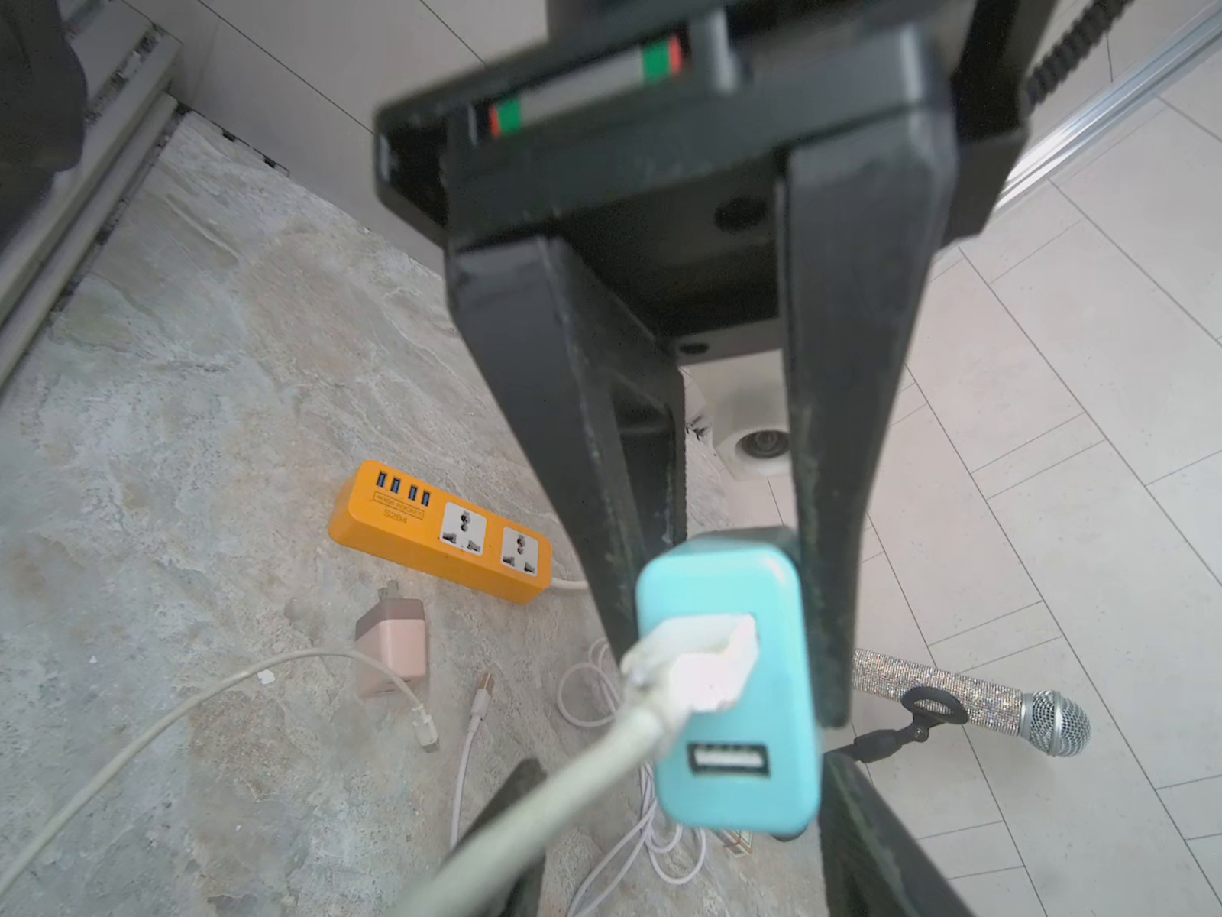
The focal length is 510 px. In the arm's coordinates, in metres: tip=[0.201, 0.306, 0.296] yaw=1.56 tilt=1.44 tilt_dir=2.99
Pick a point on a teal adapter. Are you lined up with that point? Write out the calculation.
Teal adapter: at (780, 684)
Where the gripper would land if lowered straight down: (684, 779)
Offset right in the image ≈ -0.015 m, ignoring height (the point only appears right of the landing spot because of the viewpoint)
Offset up in the image ≈ -0.003 m
Image right, in the arm's axes = (cos(yaw), sin(yaw)) = (cos(1.56), sin(1.56)) = (0.011, 1.000)
Image up, in the arm's axes = (-sin(yaw), cos(yaw)) = (-1.000, 0.011)
Move = offset right × image right + offset up × image up = -0.015 × (0.011, 1.000) + (-0.003) × (-1.000, 0.011) = (0.003, -0.015) m
Goal = tip + move = (0.201, 0.306) + (0.003, -0.015) = (0.204, 0.291) m
Distance to move = √(0.003² + (-0.015)²) = 0.015 m
Lined up (within 0.02 m)? 0.015 < 0.02, so yes
